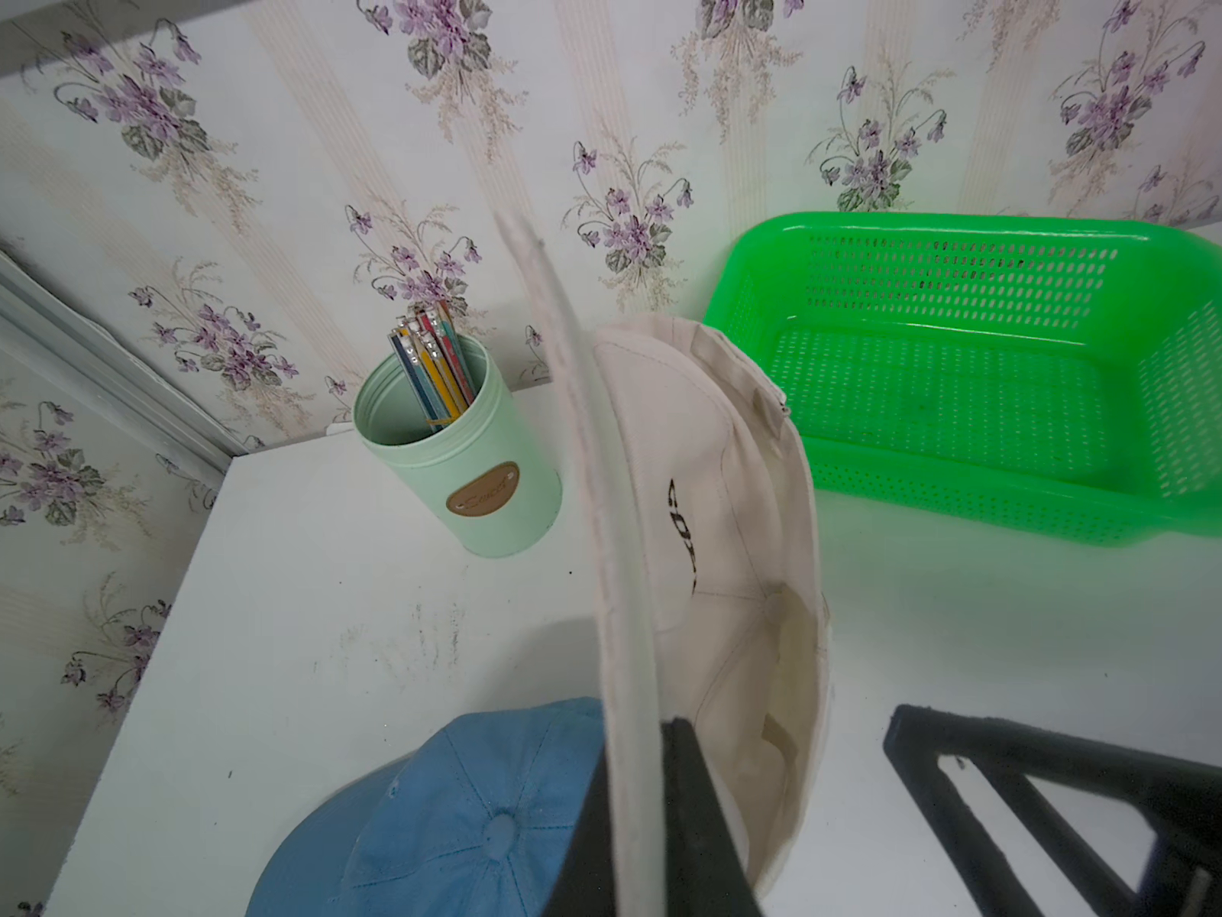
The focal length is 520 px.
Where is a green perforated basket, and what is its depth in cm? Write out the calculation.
Position in the image: (1023, 374)
Edge pixels: (997, 524), (1012, 218)
Apparent size = sqrt((1012 - 997)^2 + (524 - 218)^2) = 306 px
Physical size ≈ 25.4 cm
Depth = focal length * physical size / apparent size = 520 * 25.4 / 306 = 43.2 cm
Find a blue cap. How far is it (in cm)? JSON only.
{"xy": [443, 835], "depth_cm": 24.3}
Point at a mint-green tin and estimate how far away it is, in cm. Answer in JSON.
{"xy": [478, 472], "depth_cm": 37.4}
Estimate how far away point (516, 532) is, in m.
0.437
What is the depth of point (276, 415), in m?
0.607
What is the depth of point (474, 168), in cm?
44.5
